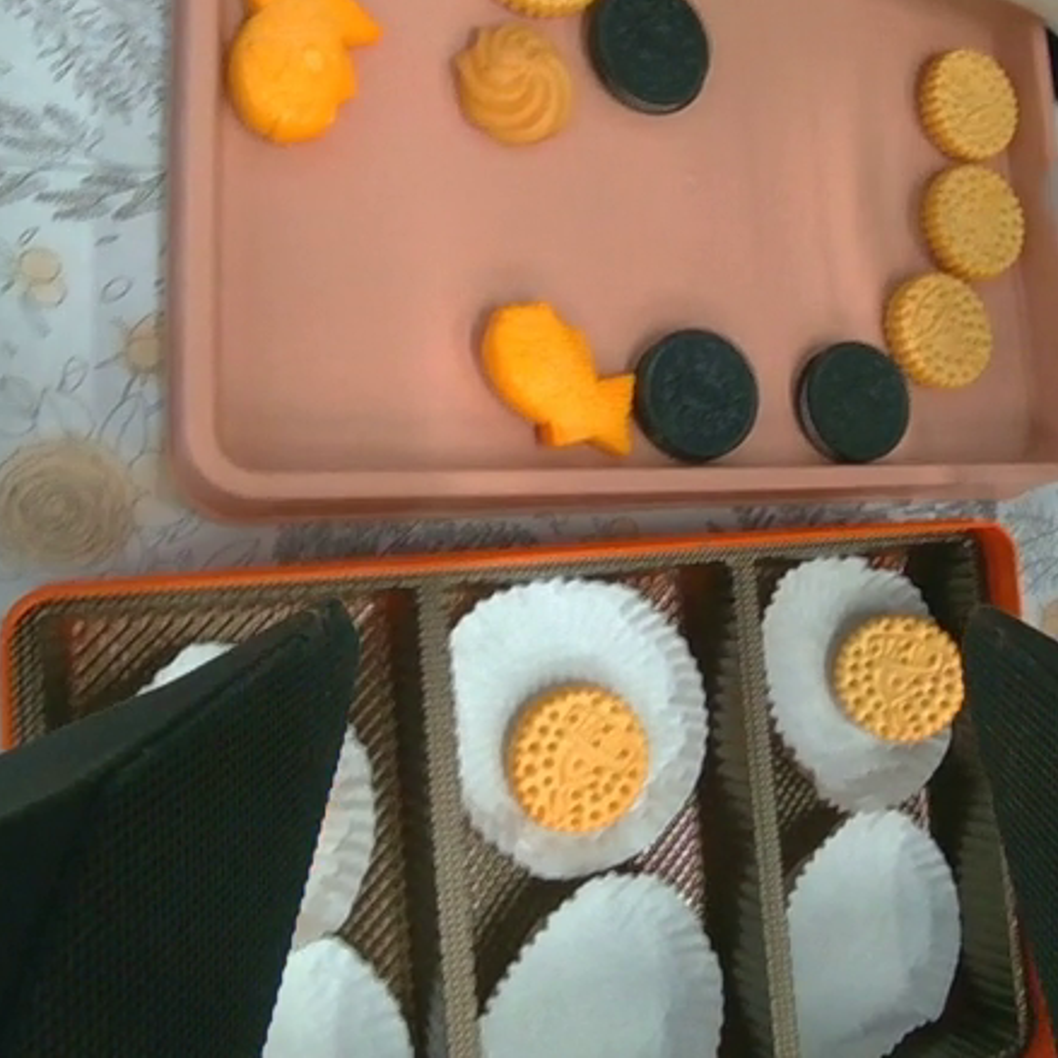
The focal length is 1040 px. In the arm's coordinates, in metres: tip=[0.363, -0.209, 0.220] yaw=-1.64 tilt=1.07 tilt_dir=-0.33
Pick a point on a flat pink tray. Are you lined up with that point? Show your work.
Flat pink tray: pixel (762, 263)
Where the gripper would land if it went straight down: (410, 627)
Error right in the picture ≈ 0.131 m
Error up in the picture ≈ 0.138 m
Picture right, in the arm's axes = (cos(yaw), sin(yaw)) = (cos(-1.64), sin(-1.64)) = (-0.069, -0.998)
Picture up, in the arm's axes = (-sin(yaw), cos(yaw)) = (0.998, -0.069)
Move = error right × picture right + error up × picture up = 0.131 × (-0.069, -0.998) + 0.138 × (0.998, -0.069) = (0.129, -0.140) m
New position = tip + move = (0.363, -0.209) + (0.129, -0.140) = (0.492, -0.349) m
Distance to move = √(0.129² + (-0.140)²) = 0.190 m
Lined up (within 0.02 m)? 0.190 ≥ 0.02, so no
